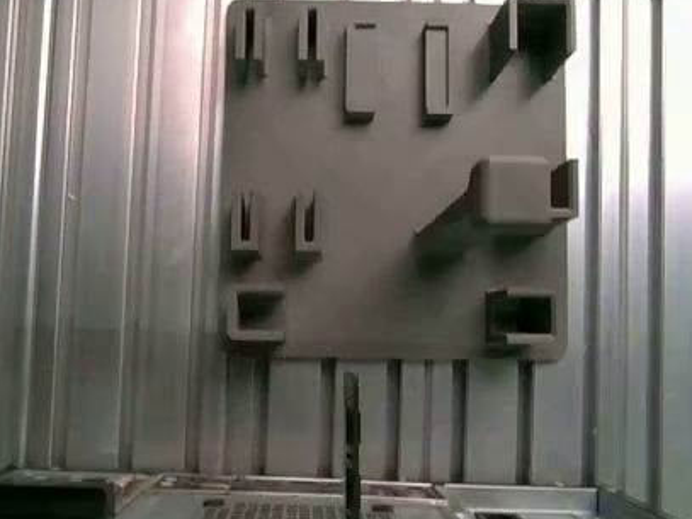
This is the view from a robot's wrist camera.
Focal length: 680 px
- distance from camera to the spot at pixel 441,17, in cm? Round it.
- 42 centimeters
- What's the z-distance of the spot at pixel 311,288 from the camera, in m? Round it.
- 0.40 meters
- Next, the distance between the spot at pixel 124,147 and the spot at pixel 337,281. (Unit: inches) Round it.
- 6 inches
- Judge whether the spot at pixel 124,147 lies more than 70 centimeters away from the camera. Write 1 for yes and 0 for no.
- 0
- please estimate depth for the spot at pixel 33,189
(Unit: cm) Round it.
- 40 centimeters
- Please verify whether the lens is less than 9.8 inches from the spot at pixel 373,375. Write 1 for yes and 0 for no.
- 0
